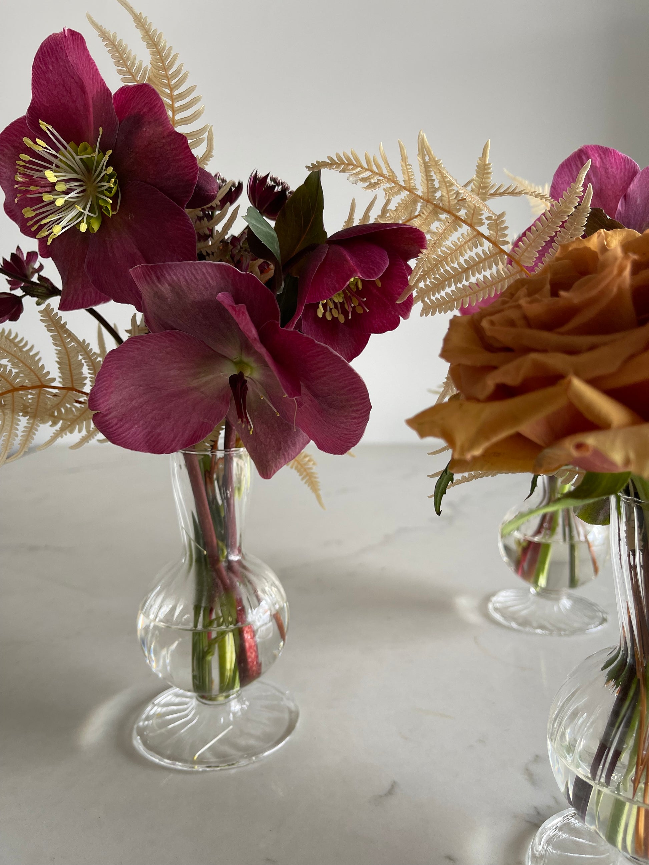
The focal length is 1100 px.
Question: Depth to the vase foot seen at (x=214, y=728), please. (in inches)
Answer: 15.4

Question: Depth to the glass bud vase seen at (x=214, y=630), please. (in inches)
Answer: 14.6

Question: Depth to the pink hellebore flower seen at (x=223, y=373), please. (in inches)
Answer: 12.7

Question: Depth to pixel (x=81, y=689), please. (in inches)
Answer: 16.6

Question: Depth to pixel (x=18, y=580), please. (in inches)
Answer: 20.2

Question: Depth to pixel (x=499, y=692), please. (in inches)
Answer: 16.4

Question: Please give distance of the pink hellebore flower seen at (x=223, y=373) from the vase foot seen at (x=214, y=728). (in inches)
Answer: 5.5

Question: What distance separates the glass bud vase seen at (x=214, y=630) from pixel (x=323, y=682) in inches?
Answer: 2.9

